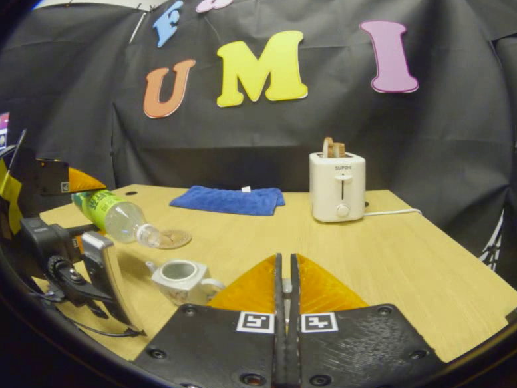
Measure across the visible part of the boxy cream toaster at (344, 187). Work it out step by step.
True size: about 13.0 cm
Edge pixels: (309, 187), (364, 187)
Size in the image = 364 - 309 = 55 px
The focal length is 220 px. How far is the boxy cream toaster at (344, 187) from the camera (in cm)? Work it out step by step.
Distance = focal length * true size / size in the image = 220 * 13.0 / 55 = 52.0 cm
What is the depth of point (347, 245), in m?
0.385
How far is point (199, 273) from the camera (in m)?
0.211
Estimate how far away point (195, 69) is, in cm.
82.3
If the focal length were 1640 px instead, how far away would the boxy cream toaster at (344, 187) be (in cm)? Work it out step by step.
Distance = focal length * true size / size in the image = 1640 * 13.0 / 55 = 387.6 cm
